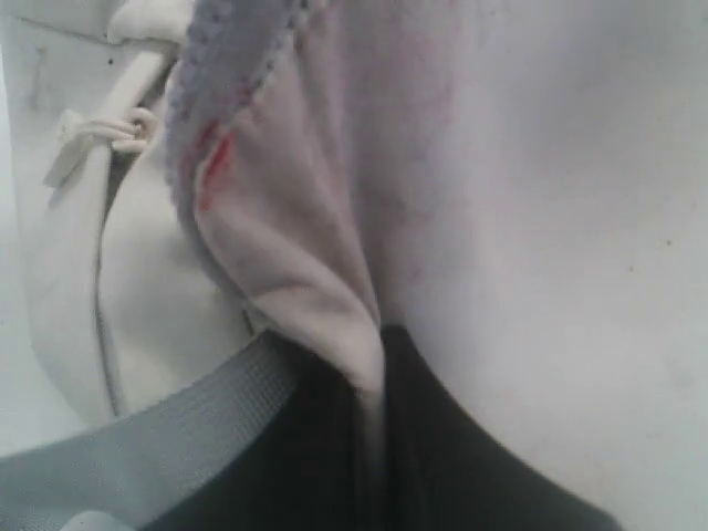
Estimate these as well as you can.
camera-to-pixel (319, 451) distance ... 7.4 cm.
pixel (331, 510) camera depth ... 6.2 cm.
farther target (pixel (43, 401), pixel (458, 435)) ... Pixel (43, 401).
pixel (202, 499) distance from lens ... 6.3 cm.
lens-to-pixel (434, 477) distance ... 6.7 cm.
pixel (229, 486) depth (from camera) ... 6.6 cm.
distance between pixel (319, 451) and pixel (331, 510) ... 1.3 cm.
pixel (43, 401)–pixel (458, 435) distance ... 17.7 cm.
